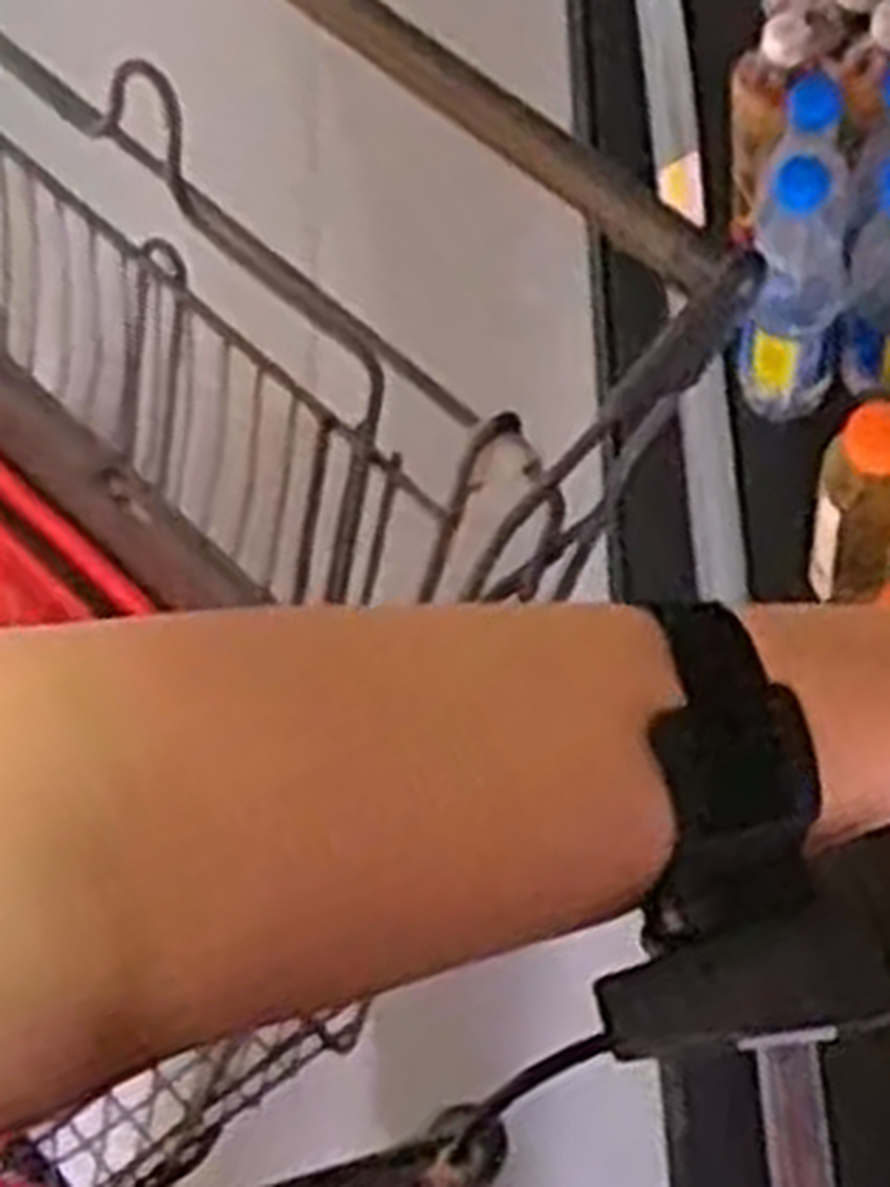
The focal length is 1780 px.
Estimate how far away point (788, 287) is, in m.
1.150
